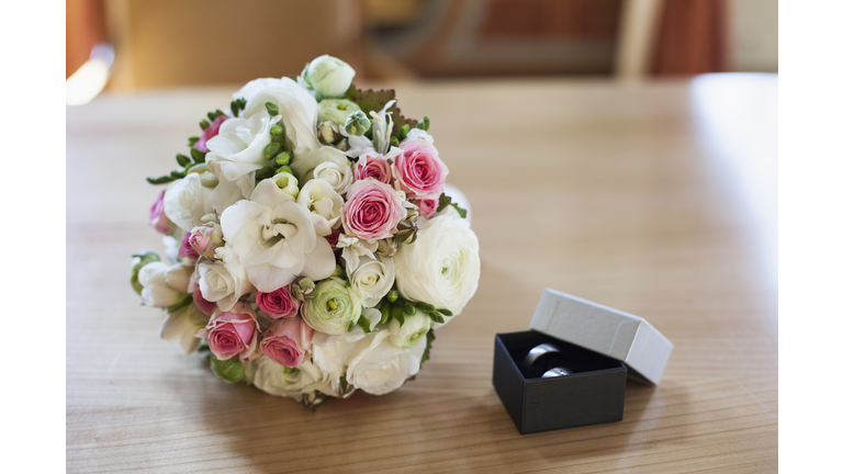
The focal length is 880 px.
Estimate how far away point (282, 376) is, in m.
0.506
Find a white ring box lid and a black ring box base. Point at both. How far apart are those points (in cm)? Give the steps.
White ring box lid: at (604, 333), depth ~ 49.4 cm
Black ring box base: at (557, 392), depth ~ 48.4 cm
Gap in the image plane ~ 4.2 cm
Depth gap = 49.4 - 48.4 = 1.0 cm
Total distance = sqrt(gap in the image plane**2 + depth gap**2) = sqrt(4.2**2 + 1.0**2) = 4.3 cm
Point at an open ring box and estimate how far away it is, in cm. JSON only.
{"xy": [584, 356], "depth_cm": 52.0}
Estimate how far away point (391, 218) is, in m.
0.461
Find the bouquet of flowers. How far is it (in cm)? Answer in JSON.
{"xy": [308, 240], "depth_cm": 45.7}
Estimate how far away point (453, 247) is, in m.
0.488
